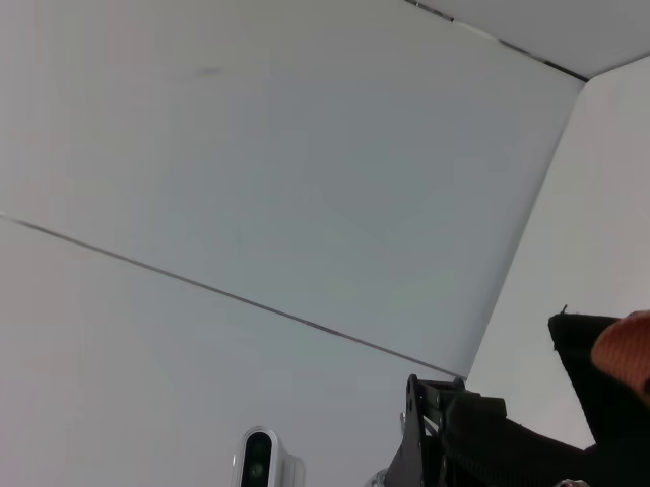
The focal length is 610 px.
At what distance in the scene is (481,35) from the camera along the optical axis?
72.5 cm

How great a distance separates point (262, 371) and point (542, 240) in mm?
357

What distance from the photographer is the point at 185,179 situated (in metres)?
0.700

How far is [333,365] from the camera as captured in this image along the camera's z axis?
740 mm

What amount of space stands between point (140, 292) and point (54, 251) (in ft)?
0.338

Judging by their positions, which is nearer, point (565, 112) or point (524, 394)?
point (524, 394)

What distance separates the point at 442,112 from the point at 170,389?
1.491 feet

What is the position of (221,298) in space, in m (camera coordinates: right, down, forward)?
(-0.128, 0.063, 0.716)

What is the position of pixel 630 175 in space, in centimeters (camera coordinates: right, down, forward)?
(28.0, -6.6, 58.4)

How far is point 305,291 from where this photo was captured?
72.8 centimetres

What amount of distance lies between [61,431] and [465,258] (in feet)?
1.674

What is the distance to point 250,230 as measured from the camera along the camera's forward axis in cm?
71.4

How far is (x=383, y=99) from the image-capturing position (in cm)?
72.0

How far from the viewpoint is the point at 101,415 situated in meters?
0.708

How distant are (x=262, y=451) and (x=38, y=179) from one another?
0.481m

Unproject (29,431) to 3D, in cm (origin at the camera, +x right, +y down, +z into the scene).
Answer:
(-34.0, 21.0, 69.9)

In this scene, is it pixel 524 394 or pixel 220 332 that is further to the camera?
pixel 220 332

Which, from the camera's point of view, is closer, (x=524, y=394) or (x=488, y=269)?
(x=524, y=394)

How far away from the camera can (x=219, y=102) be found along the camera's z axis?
0.698 meters

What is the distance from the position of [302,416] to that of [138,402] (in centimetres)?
19.0

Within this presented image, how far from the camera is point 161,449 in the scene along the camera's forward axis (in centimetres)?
72.1
